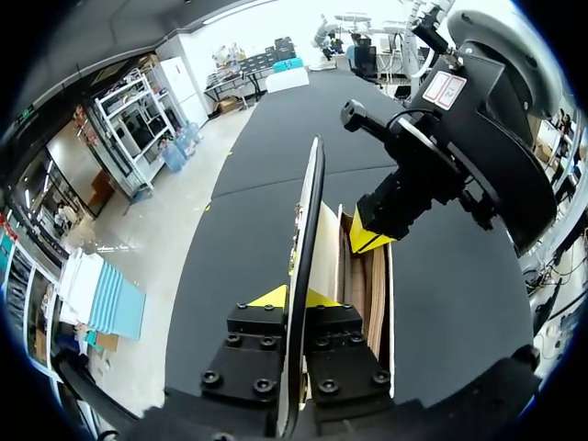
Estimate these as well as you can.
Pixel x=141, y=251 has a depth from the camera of 67.3 inches.
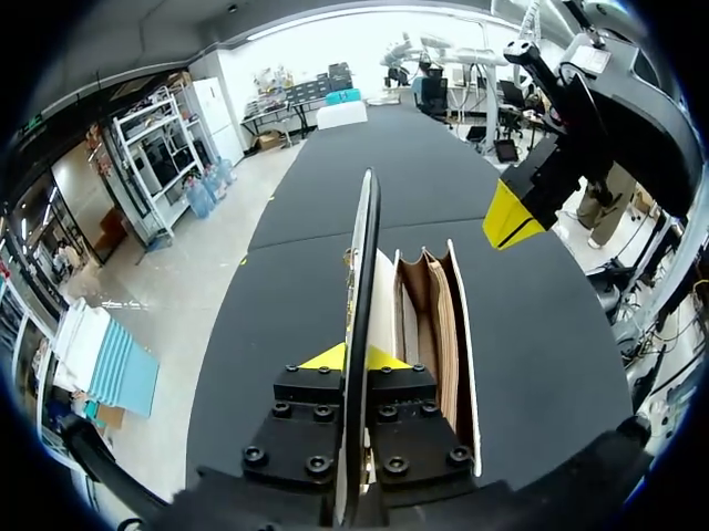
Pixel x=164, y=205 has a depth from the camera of 98.1 inches.
